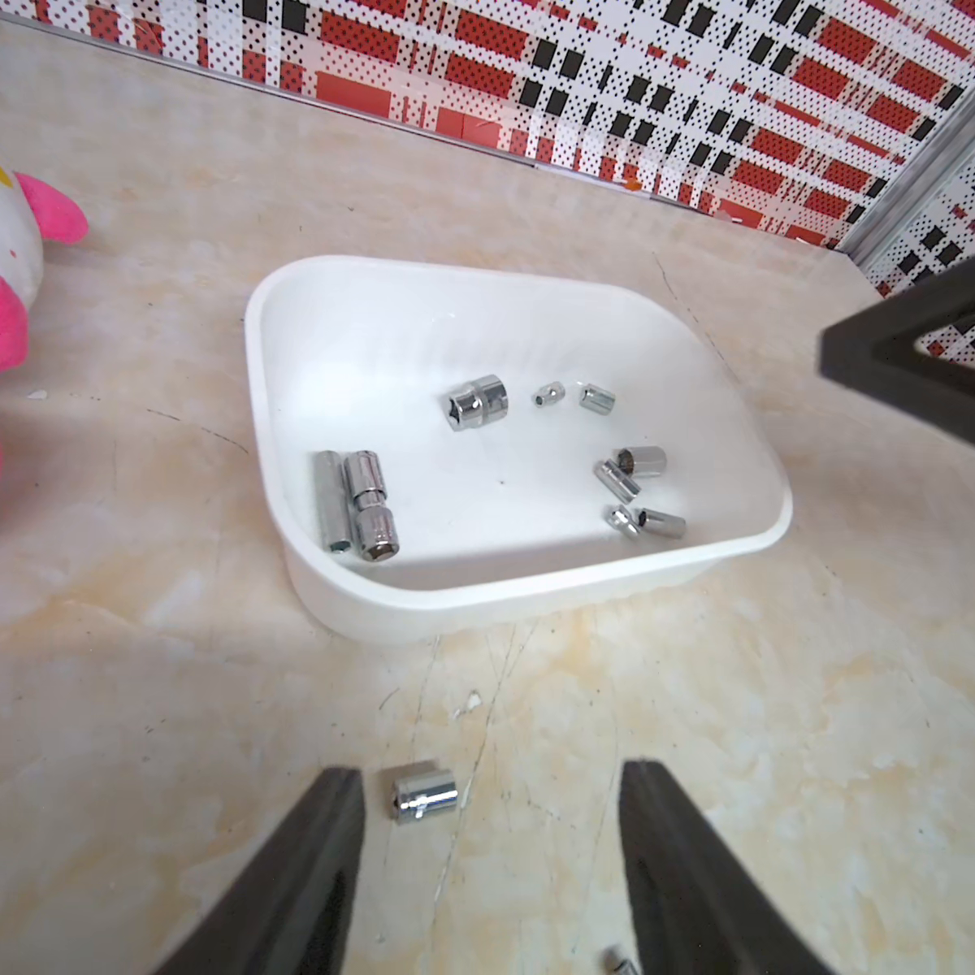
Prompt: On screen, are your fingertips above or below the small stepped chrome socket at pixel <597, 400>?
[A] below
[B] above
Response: [A] below

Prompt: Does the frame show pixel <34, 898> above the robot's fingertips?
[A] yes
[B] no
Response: [B] no

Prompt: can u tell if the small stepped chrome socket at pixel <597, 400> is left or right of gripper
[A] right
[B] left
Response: [A] right

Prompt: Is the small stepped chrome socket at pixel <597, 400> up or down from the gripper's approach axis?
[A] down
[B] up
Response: [A] down

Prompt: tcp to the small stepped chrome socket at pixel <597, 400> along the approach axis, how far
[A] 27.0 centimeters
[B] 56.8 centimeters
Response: [A] 27.0 centimeters

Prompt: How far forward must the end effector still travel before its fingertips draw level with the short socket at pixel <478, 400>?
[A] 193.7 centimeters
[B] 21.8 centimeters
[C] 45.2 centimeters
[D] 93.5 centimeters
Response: [B] 21.8 centimeters

